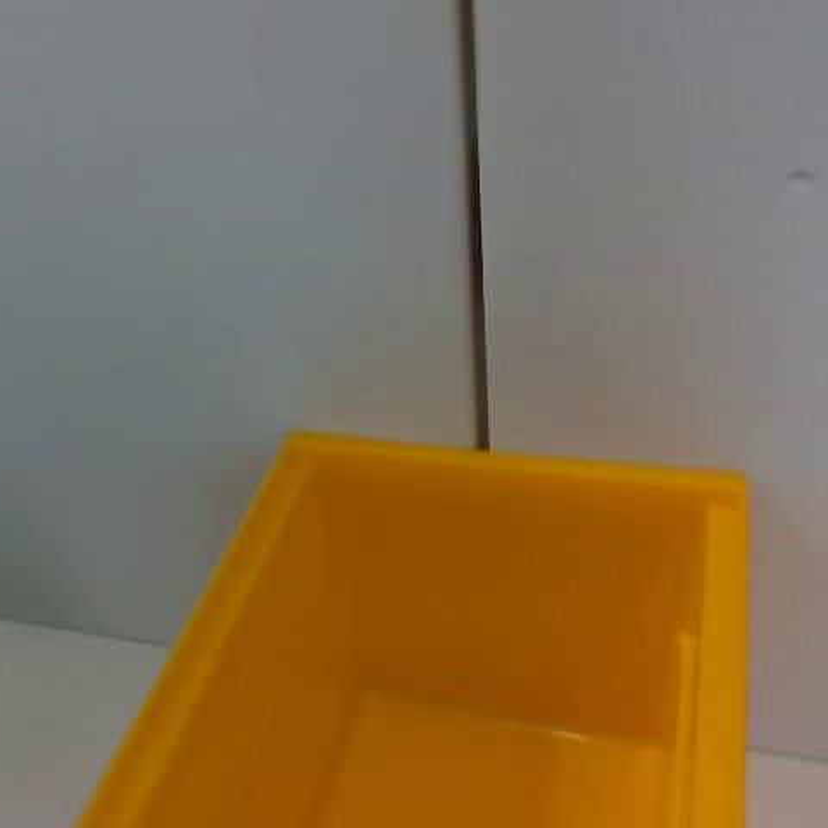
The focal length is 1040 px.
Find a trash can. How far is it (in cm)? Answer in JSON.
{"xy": [501, 692], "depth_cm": 37.5}
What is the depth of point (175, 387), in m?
0.351
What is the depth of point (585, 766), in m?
0.362
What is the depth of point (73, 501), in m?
0.405
